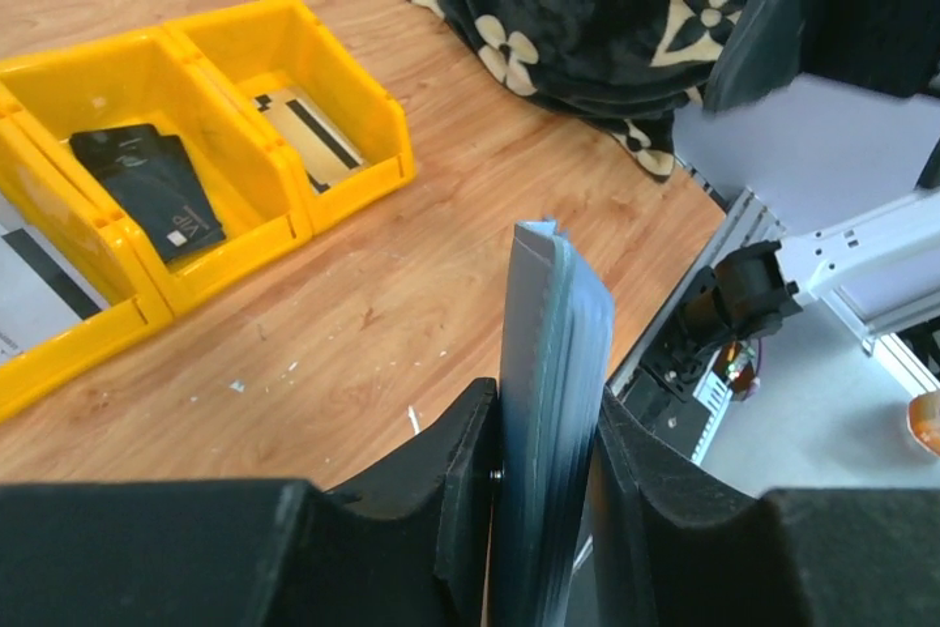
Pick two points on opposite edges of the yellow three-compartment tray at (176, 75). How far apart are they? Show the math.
True span ~ 18.9 cm
Edges: (65, 50), (209, 298)
Apparent span = sqrt((209 - 65)**2 + (298 - 50)**2) = 287 px
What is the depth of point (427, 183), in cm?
57.4
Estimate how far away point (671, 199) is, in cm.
76.4
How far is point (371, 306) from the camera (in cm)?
49.2
